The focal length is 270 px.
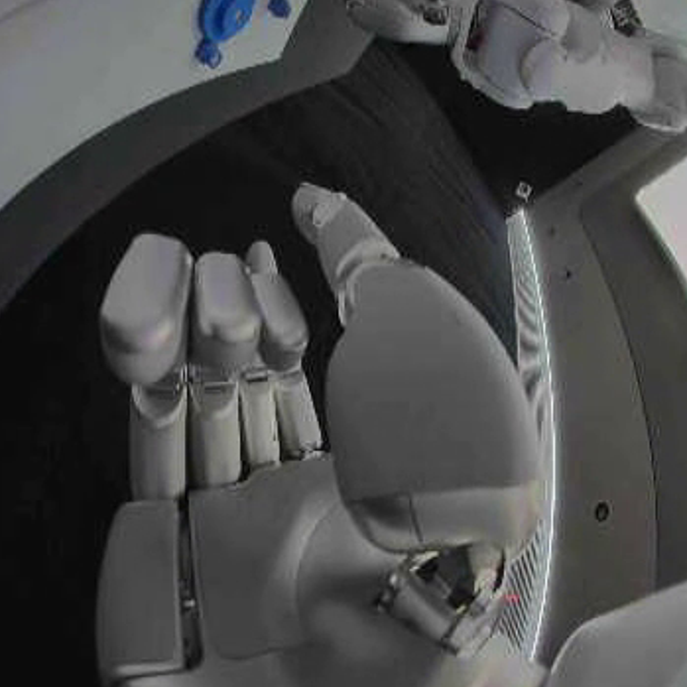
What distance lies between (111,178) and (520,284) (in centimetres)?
230.0

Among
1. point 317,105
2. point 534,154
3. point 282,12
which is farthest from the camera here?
point 534,154

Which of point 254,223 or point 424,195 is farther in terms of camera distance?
point 424,195

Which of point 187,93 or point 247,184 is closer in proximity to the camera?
point 187,93

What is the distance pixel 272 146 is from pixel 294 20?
63.7cm

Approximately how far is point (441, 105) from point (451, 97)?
12.0 centimetres

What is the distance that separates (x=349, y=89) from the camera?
3.852 feet

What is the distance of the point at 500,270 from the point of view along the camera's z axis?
5.803 feet

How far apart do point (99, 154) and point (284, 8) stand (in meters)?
0.217

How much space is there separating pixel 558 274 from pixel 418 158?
4.125 ft

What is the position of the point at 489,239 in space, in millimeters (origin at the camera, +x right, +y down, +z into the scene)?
(1115, -602, 1775)

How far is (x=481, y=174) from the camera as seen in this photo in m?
2.173

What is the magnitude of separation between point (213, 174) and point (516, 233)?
251.4 centimetres

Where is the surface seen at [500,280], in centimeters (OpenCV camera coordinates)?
(114.5, -33.6, 171.0)

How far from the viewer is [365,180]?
1.043 metres

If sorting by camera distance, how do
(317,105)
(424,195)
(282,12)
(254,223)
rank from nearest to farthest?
(282,12) → (254,223) → (317,105) → (424,195)

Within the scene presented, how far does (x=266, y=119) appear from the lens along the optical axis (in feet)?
2.637

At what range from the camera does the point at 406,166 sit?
128.9 cm

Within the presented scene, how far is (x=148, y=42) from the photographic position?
0.107 meters

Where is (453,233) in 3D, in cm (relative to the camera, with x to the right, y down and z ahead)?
(65.2, -50.0, 141.7)

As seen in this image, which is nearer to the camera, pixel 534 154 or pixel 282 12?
pixel 282 12

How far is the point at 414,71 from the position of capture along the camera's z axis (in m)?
1.948

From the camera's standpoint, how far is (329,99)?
41.22 inches
